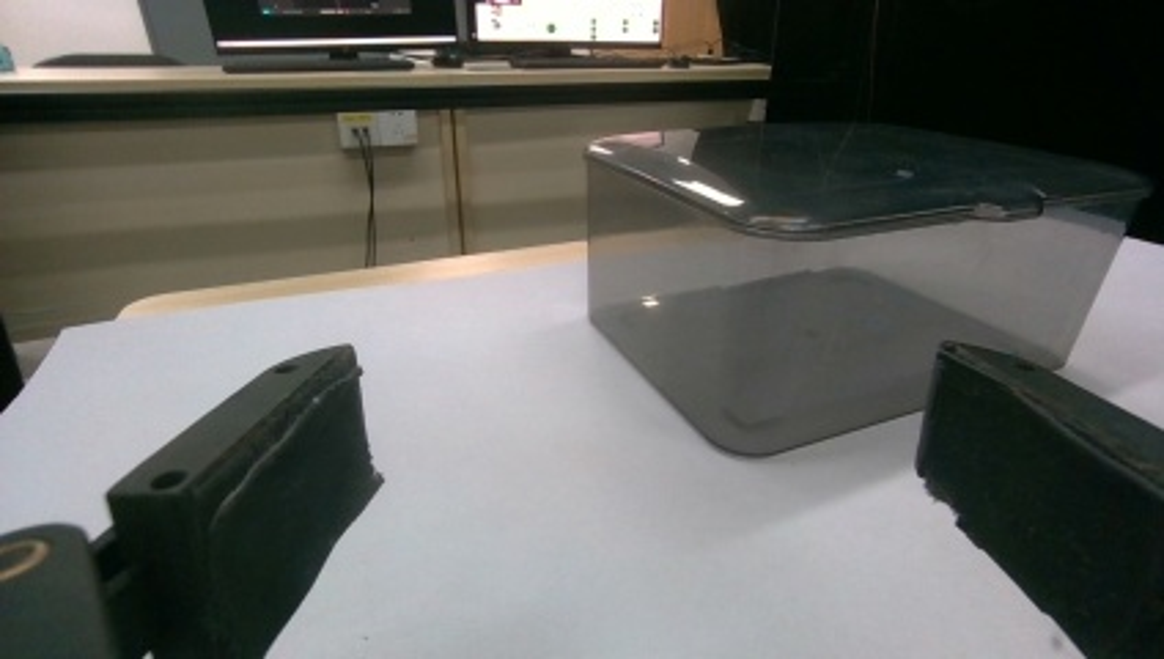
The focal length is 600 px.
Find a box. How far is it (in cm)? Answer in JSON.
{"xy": [849, 270], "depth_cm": 21.8}
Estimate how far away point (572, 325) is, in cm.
35.7
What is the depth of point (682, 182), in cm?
24.5
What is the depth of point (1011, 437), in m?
0.07
